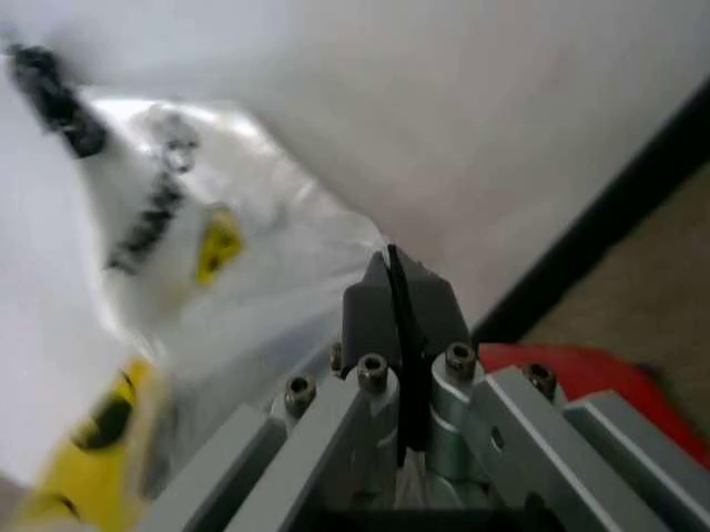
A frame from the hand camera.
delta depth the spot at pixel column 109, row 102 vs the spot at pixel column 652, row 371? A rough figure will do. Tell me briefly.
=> 8 centimeters behind.
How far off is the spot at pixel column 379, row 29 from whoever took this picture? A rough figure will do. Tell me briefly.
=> Roughly 34 centimeters from the viewpoint.
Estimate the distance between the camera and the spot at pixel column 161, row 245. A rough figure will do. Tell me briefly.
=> 45 centimeters, roughly.
